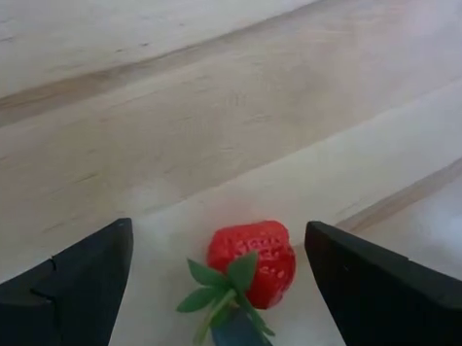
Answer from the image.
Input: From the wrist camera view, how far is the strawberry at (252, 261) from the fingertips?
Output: 0.6 inches.
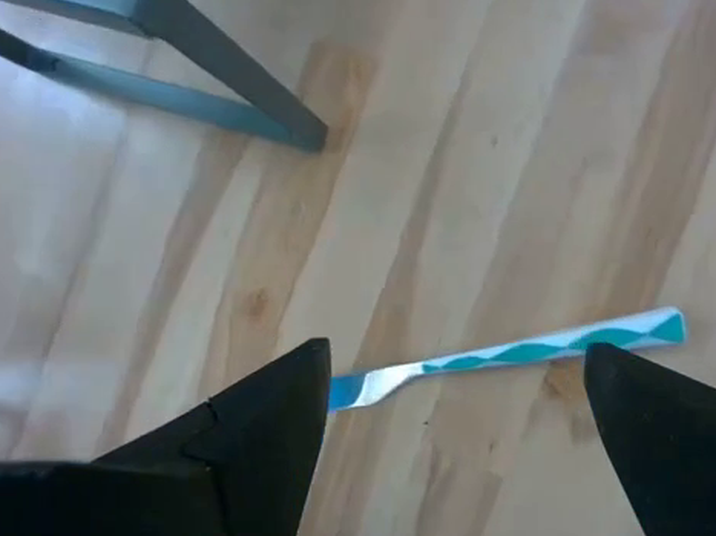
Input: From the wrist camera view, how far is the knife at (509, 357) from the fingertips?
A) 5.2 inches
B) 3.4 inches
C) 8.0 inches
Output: A)
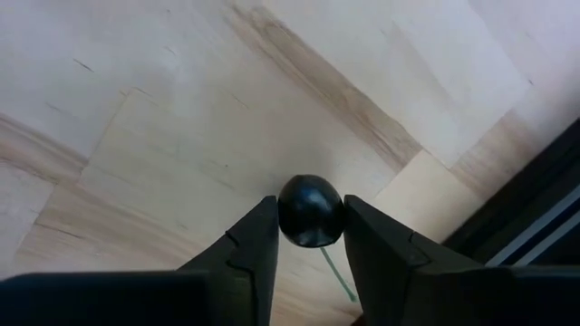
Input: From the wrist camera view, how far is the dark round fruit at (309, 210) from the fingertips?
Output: 0.4 inches.
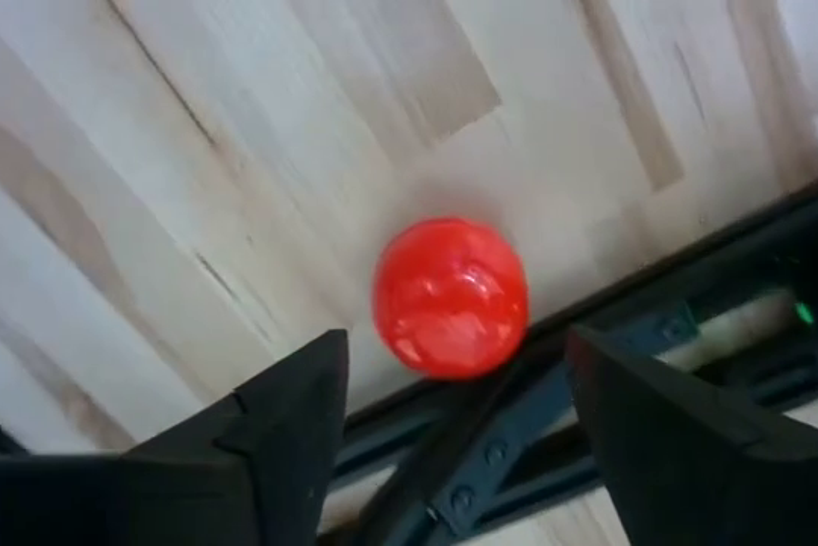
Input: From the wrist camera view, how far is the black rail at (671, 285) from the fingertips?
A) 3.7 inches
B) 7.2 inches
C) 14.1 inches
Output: A)
